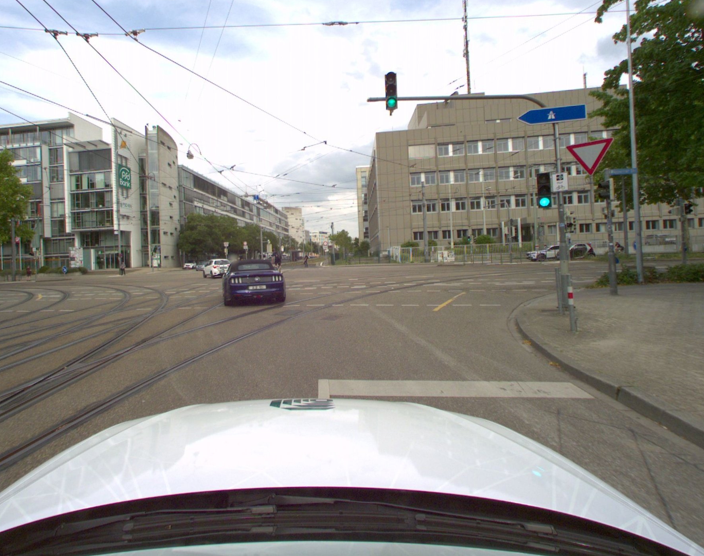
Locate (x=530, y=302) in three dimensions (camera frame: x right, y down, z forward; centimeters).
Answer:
(471, 60, 1136)

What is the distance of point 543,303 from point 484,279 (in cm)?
764

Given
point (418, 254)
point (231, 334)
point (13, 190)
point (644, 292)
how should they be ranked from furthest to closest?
point (418, 254)
point (13, 190)
point (644, 292)
point (231, 334)

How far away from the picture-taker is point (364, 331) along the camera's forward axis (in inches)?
292

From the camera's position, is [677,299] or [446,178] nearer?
[677,299]

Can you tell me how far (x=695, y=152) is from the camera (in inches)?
611

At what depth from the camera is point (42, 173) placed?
5813 cm

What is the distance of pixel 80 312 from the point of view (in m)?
10.4

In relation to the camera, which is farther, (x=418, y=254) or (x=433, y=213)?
(x=433, y=213)

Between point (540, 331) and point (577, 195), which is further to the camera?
point (577, 195)

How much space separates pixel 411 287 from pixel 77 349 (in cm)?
1146

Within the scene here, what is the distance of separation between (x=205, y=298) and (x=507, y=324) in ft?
31.4

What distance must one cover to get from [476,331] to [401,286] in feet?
27.5

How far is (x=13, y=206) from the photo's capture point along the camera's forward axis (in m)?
36.7

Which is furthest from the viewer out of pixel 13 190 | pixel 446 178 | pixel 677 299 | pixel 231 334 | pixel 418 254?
pixel 446 178

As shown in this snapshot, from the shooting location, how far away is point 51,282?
92.8 feet

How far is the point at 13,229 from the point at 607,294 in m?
51.5

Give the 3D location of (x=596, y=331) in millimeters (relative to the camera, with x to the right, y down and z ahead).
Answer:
(3888, 830, 6986)

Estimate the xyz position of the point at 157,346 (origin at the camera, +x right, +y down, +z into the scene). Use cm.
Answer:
(-323, 113, 606)

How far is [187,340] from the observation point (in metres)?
6.52

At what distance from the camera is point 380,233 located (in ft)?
221

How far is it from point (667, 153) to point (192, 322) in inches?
775

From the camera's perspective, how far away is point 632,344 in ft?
20.2
